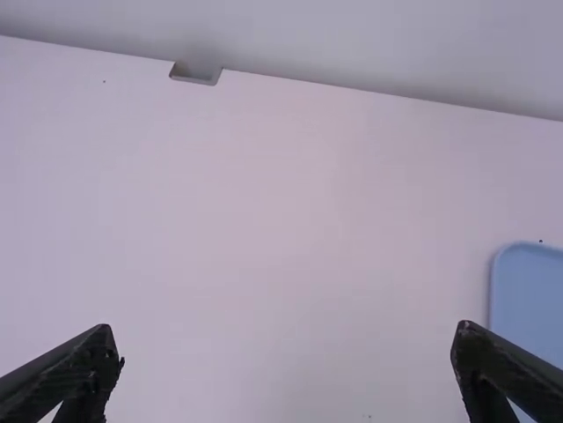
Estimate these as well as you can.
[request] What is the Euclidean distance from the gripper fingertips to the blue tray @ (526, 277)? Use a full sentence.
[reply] From the fingertips, the distance to the blue tray comes to 31.7 cm.
